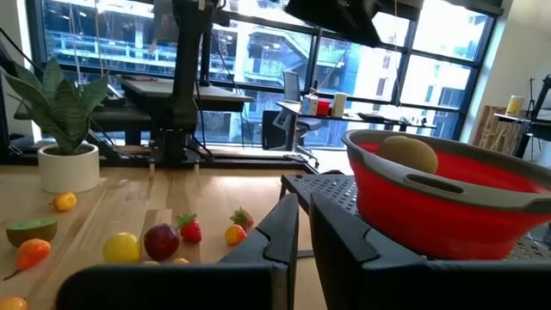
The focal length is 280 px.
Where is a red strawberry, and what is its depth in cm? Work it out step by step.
Location: (188, 224)
Edges: (186, 215), (191, 242)
Apparent size = √((191 - 186)² + (242 - 215)²) = 27 px
Real size ≈ 4.3 cm
Distance from the camera = focal length · real size / apparent size = 280 · 4.3 / 27 = 44.6 cm
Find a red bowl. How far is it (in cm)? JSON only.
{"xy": [458, 214], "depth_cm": 19.7}
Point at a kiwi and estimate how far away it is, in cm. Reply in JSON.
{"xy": [37, 228], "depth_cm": 36.2}
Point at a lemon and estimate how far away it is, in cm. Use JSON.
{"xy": [121, 246], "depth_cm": 35.1}
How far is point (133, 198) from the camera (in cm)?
54.4
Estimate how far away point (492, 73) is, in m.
3.87
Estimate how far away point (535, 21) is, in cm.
367.7
